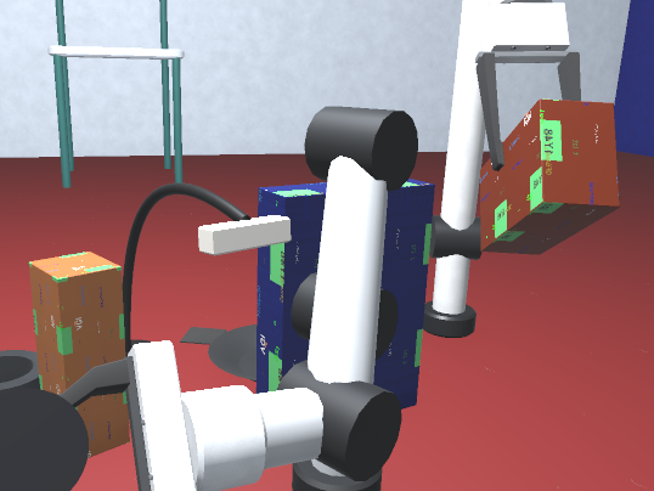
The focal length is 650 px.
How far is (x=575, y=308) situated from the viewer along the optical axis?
1.198m

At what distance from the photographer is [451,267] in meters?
1.023

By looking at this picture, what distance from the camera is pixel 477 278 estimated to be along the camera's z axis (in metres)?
1.344

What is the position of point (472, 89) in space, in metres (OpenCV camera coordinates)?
(0.205, -0.221, 0.934)

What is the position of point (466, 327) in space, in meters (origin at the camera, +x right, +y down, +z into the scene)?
(0.218, 0.129, 1.034)

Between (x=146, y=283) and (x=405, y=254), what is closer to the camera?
(x=405, y=254)

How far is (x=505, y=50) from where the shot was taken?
658 millimetres

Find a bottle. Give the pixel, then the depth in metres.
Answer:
(21, 457), 0.303 metres

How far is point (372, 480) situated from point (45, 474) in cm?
37.0

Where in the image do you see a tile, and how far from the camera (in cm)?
[202, 336], 99.3 cm

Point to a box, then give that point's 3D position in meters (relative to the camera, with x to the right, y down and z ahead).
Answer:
(82, 336), at (-0.246, 0.091, 0.637)

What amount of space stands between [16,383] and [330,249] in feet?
1.462

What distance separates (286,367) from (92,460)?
0.226m

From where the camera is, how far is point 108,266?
2.129ft

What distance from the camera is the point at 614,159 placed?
1.808 ft

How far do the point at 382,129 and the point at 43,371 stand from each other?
0.443 meters

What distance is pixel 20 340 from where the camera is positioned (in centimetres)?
94.9

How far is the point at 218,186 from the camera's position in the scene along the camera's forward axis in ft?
7.454
